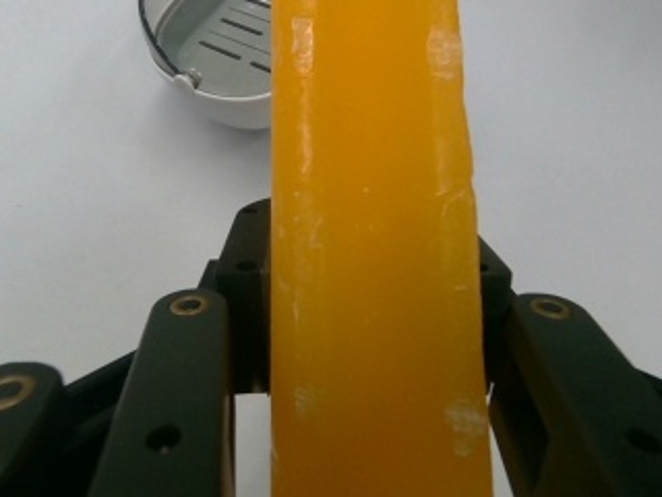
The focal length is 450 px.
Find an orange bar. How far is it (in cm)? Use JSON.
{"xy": [379, 413], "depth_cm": 7.0}
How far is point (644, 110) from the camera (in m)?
0.248
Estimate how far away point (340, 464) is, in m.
0.069
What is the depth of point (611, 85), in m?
0.250
